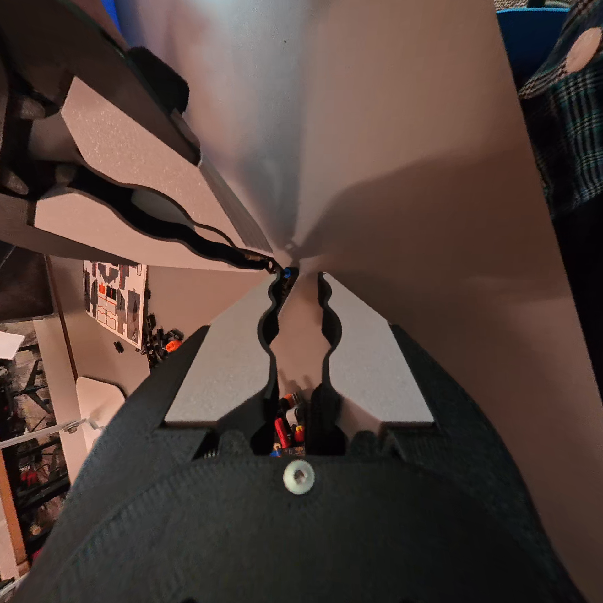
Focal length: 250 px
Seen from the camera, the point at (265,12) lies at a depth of 160 mm.
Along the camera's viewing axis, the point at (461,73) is 113 mm out.
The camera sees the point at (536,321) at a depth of 110 mm.
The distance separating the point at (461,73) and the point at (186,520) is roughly 181 mm.
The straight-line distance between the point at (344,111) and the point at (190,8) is 166 mm.
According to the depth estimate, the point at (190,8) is 192 mm from the camera.
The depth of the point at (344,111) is 142 mm.
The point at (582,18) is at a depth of 91 mm.
